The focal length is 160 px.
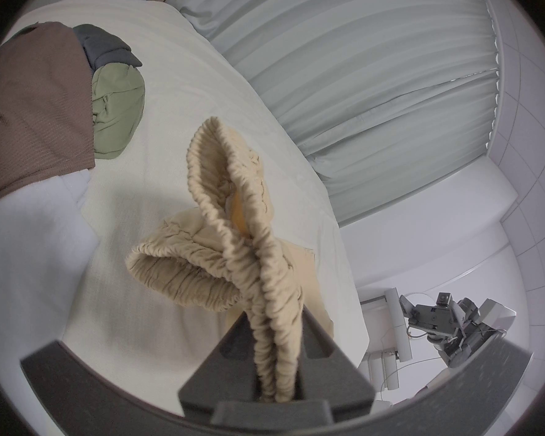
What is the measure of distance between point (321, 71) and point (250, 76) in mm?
453

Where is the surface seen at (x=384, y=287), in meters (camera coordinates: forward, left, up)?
(1.870, -1.573, -0.989)

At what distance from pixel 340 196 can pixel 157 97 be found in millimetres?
1775

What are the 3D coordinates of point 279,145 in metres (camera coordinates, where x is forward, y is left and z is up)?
(0.729, -0.033, 0.347)

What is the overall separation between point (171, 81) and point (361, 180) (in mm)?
1717

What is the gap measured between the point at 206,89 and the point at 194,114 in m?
0.157

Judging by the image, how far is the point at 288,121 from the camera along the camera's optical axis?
1.080 m

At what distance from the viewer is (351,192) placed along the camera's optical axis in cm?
165.6

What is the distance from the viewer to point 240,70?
746 mm

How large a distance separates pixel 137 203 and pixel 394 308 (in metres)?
2.576

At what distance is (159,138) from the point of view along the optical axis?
0.624 feet

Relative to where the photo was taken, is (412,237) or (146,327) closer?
(146,327)

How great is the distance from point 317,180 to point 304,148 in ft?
0.957

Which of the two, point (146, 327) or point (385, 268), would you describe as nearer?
point (146, 327)

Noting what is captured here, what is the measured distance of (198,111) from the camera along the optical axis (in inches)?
11.19

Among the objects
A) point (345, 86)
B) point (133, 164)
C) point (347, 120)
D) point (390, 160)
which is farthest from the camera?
point (390, 160)

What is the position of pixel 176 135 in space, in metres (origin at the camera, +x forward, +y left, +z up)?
(0.219, 0.156, 0.135)

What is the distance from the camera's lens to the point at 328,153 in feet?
4.245

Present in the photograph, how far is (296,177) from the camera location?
0.729 m

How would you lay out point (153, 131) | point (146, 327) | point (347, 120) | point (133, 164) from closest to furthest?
1. point (146, 327)
2. point (133, 164)
3. point (153, 131)
4. point (347, 120)

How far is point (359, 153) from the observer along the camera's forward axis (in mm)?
1258

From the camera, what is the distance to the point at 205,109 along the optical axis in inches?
12.18

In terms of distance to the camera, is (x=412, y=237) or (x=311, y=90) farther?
(x=412, y=237)
